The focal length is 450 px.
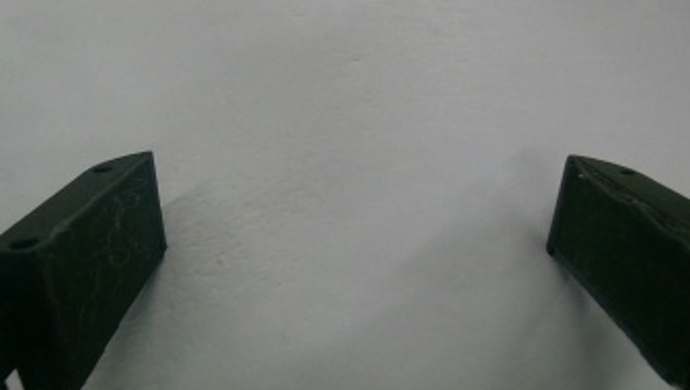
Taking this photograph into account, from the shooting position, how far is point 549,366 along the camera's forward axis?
93mm

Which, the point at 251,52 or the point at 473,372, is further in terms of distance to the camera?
the point at 251,52

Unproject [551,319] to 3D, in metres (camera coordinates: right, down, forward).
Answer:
(0.044, 0.026, 0.097)

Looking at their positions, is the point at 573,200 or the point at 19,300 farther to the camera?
the point at 573,200

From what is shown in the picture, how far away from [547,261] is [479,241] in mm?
16

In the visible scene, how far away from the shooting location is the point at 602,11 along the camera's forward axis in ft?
0.443

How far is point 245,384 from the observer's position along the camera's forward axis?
0.088m

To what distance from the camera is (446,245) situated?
0.335 feet

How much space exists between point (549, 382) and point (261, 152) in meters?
0.080

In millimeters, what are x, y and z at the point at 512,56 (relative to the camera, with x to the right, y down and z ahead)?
(47, -39, 126)

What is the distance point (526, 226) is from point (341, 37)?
7.0 cm

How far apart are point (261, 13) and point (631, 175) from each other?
0.330 feet

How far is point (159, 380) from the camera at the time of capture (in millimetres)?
87

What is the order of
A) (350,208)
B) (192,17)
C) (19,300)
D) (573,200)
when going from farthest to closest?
(192,17), (350,208), (573,200), (19,300)

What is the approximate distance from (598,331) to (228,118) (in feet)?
0.320

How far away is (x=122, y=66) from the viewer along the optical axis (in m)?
0.117

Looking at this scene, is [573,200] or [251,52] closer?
[573,200]

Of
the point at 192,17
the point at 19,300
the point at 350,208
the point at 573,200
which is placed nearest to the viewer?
the point at 19,300

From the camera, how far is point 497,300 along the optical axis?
98mm

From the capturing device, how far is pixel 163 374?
87 mm

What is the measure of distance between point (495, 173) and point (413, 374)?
5.1 centimetres

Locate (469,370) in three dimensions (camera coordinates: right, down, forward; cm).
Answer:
(2.5, 3.6, 9.2)

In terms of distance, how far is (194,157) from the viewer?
0.107 metres
